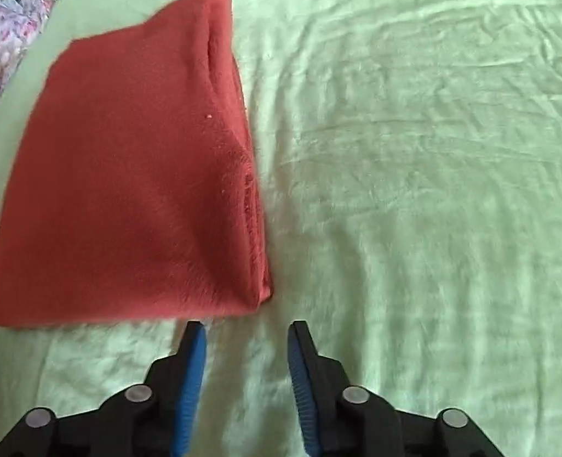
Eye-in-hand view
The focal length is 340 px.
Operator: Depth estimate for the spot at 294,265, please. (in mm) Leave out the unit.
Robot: 161
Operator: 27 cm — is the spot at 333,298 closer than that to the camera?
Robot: yes
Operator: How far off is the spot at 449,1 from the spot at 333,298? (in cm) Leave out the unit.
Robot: 24.4
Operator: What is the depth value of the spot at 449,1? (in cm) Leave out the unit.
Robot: 19.7
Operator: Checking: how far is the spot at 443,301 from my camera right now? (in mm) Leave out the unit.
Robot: 123
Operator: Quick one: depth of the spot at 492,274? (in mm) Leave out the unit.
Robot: 119
